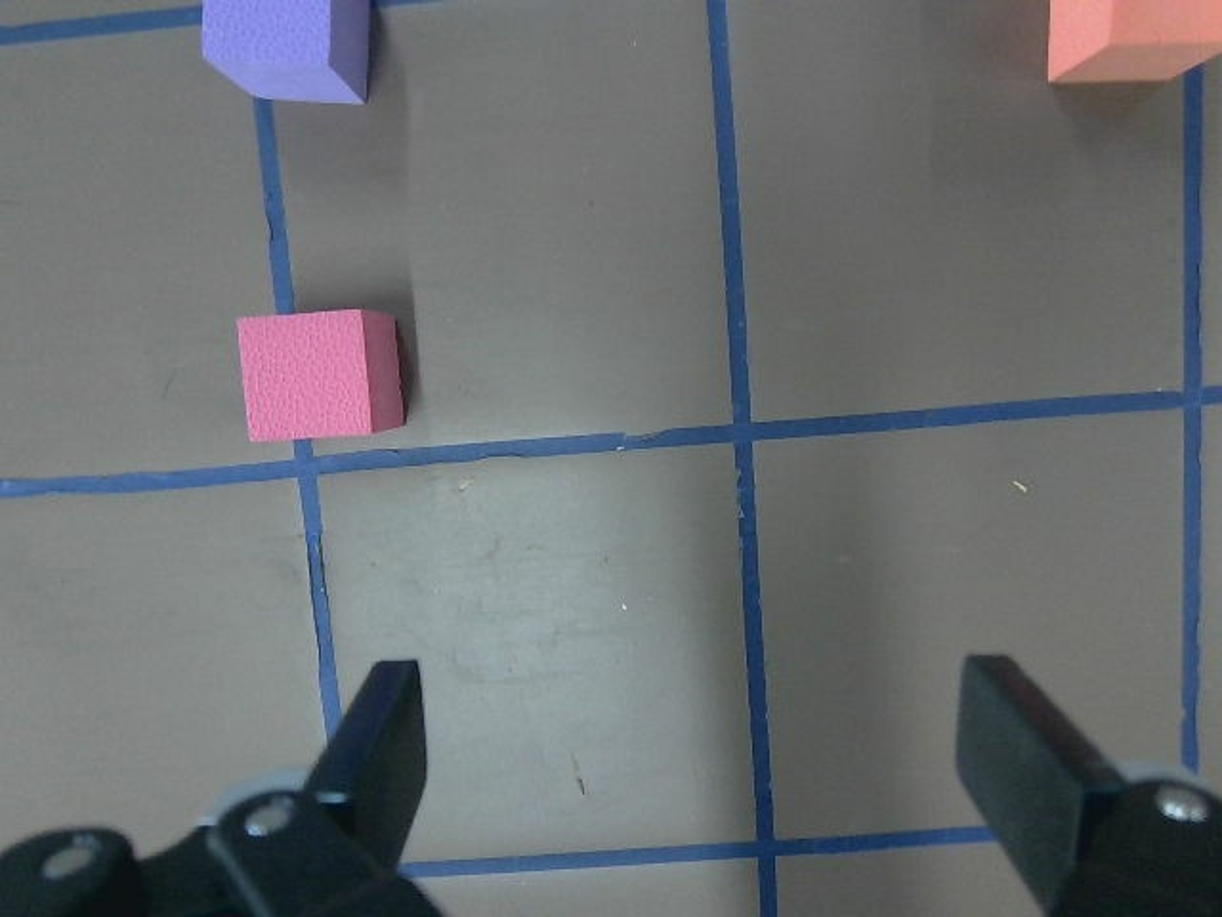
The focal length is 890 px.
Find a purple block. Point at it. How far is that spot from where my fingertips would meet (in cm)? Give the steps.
Where the fingertips would meet: at (691, 672), depth: about 15.9 cm
Purple block: at (287, 48), depth: about 40.2 cm
Forward = object depth - fingertip depth = 40.2 - 15.9 = 24.3 cm
Right of the fingertips: about -16.5 cm
Down from the fingertips: about -22.2 cm
Straight-line distance = sqrt(forward^2 + right^2 + down^2) = sqrt(24.3^2 + (-16.5)^2 + (-22.2)^2) = 36.8 cm
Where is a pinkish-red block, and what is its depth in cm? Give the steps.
Position in the image: (319, 371)
Edge pixels: (244, 380), (398, 369)
Span in the image = sqrt((398 - 244)^2 + (380 - 369)^2) = 154 px
Physical span: about 7.5 cm
Distance = focal length * physical span / span in the image = 890 * 7.5 / 154 = 43.3 cm
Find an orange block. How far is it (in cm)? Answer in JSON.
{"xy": [1100, 39], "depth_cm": 40.4}
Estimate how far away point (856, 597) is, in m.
0.494
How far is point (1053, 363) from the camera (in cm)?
47.5
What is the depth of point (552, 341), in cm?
48.0
